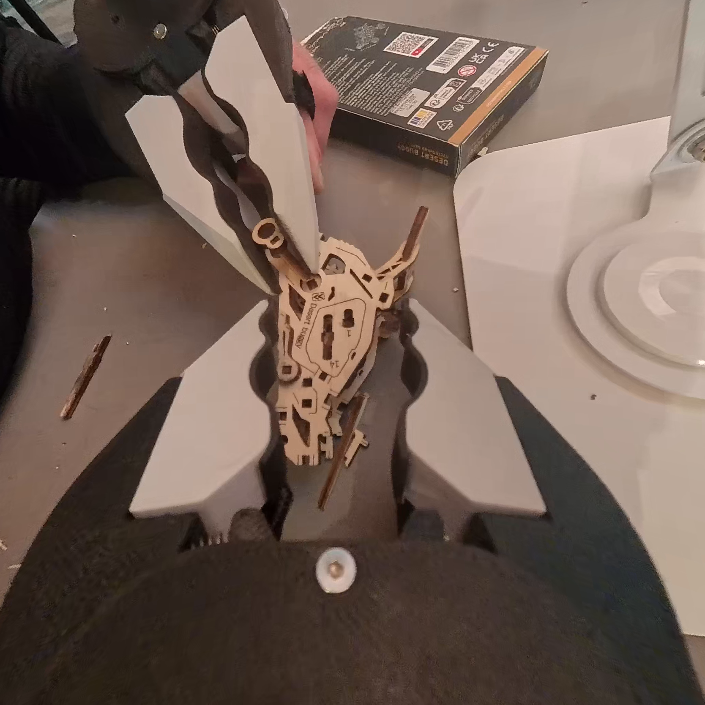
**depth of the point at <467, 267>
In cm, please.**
Depth: 18.1cm.

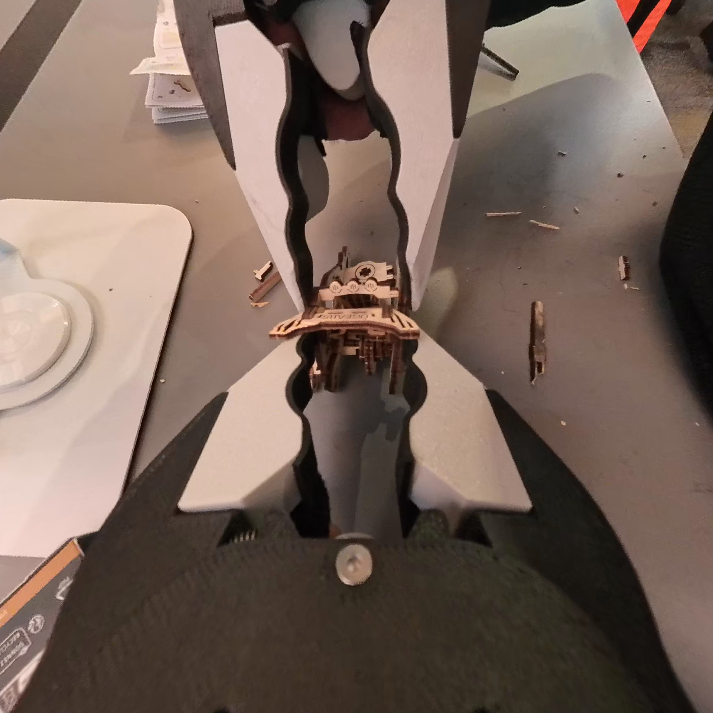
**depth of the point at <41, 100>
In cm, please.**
Depth: 26.5cm.

